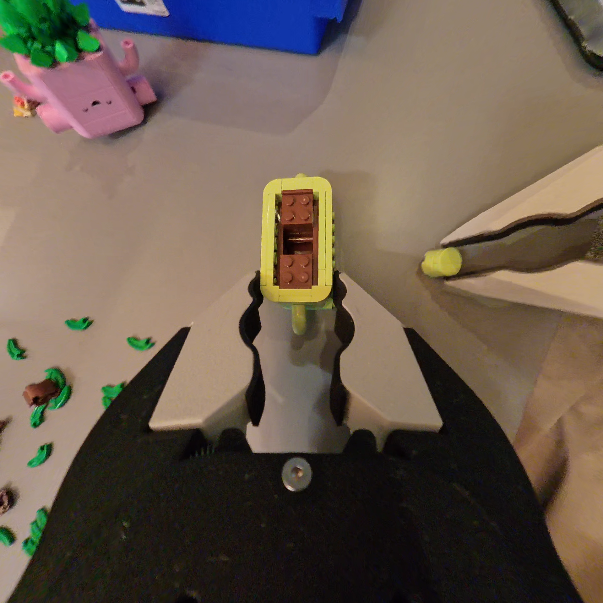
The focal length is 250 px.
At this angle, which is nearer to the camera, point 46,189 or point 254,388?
point 254,388

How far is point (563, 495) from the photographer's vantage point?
0.172m

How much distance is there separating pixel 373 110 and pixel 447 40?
0.068 meters

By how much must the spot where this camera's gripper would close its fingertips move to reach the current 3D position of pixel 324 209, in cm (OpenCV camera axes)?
(1.1, -3.1, -2.7)

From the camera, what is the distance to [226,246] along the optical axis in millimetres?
174

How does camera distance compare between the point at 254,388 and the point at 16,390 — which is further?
the point at 16,390

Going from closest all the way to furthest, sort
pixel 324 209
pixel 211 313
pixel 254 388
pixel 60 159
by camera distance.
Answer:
pixel 254 388, pixel 211 313, pixel 324 209, pixel 60 159

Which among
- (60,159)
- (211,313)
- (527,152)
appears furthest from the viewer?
(60,159)

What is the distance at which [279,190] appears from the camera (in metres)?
0.130

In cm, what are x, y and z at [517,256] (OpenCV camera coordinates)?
(12.6, -2.6, 14.8)

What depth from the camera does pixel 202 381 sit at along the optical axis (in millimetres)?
74

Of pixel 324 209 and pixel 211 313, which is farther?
pixel 324 209

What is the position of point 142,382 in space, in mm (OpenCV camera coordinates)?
(-46, 23, 73)

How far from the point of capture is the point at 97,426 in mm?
62

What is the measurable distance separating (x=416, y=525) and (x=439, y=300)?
0.131 metres

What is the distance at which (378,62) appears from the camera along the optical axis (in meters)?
0.176

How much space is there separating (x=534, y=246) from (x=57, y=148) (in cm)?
34.8

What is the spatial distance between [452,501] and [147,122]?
0.272 metres

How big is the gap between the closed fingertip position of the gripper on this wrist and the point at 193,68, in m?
0.190

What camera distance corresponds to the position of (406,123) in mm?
168

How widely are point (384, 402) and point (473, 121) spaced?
19.1 centimetres

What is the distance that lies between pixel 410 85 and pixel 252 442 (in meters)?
0.254

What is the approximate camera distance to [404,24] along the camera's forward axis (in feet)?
0.578

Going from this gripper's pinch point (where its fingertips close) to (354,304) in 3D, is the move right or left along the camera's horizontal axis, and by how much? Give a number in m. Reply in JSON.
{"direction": "right", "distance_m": 0.022}

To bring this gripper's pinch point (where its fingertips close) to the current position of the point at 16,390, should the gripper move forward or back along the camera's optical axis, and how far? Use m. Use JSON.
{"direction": "forward", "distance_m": 0.028}

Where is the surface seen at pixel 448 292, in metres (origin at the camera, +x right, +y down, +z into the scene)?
(0.088, -0.005, 0.151)

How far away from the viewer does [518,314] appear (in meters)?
0.144
